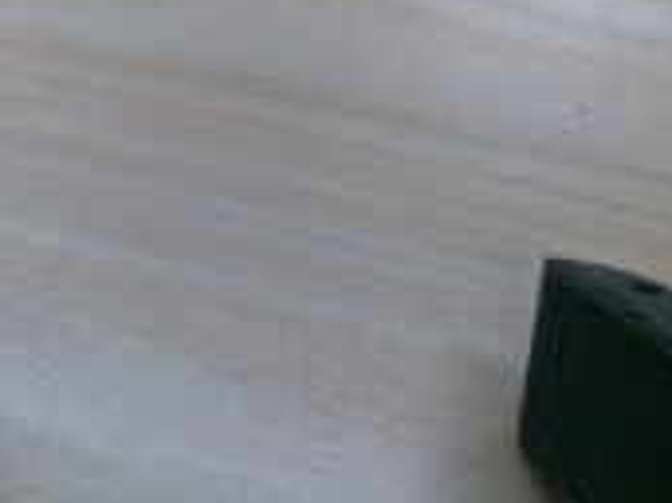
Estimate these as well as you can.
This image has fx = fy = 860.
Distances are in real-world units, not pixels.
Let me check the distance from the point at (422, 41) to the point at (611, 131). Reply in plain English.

~0.033 m

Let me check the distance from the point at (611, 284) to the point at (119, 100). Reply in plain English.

~0.077 m

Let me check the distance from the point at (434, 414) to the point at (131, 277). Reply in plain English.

~0.045 m

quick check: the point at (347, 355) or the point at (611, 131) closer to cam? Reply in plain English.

That would be the point at (347, 355).

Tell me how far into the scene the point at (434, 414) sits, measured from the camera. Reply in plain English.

That's 0.118 m.

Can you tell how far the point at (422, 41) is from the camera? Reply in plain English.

That's 0.150 m.

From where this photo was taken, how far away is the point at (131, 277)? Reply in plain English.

Its depth is about 0.118 m.

